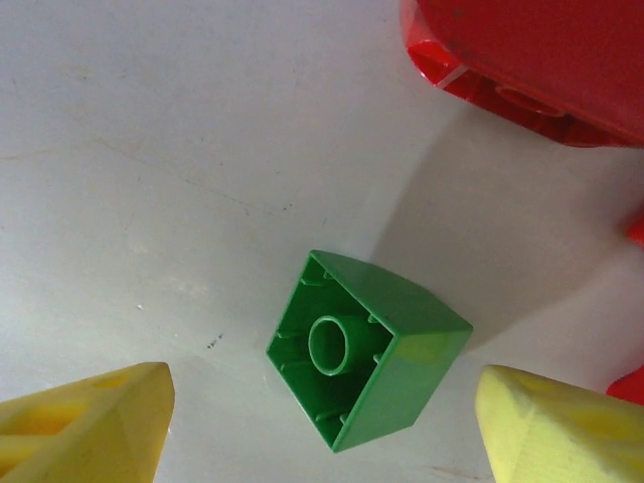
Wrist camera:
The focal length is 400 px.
Query: What planar move lines the claw up with the red lego seen at [523, 60], no forward motion? In mm, please.
Result: 29 mm right and 70 mm up in the end effector's frame.
Query: What lateral offset separates the upturned green lego seen at [367, 347] from the gripper's fingertips? In mm, please.
Result: Roughly 9 mm right for the upturned green lego seen at [367, 347].
Query: In the image seen by the wrist camera, must the arm shift upward or downward to aim at the upturned green lego seen at [367, 347]?
Result: Up from the camera's view.
